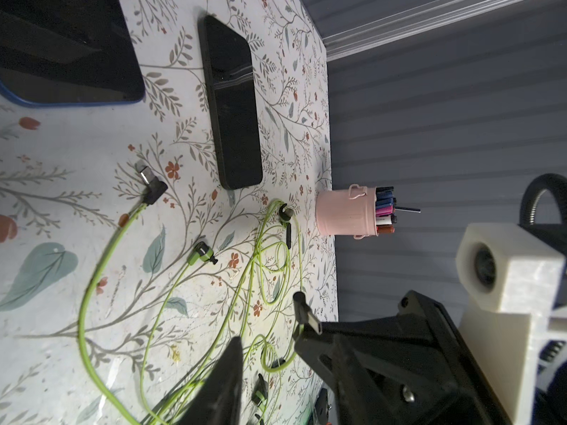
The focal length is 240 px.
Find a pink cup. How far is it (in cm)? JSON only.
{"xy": [344, 208], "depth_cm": 46.5}
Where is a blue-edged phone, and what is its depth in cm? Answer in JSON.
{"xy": [56, 54], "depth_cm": 11.7}
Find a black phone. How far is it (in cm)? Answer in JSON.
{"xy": [226, 50], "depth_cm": 23.1}
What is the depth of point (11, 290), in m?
0.11
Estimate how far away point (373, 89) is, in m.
0.61
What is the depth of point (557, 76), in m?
0.47
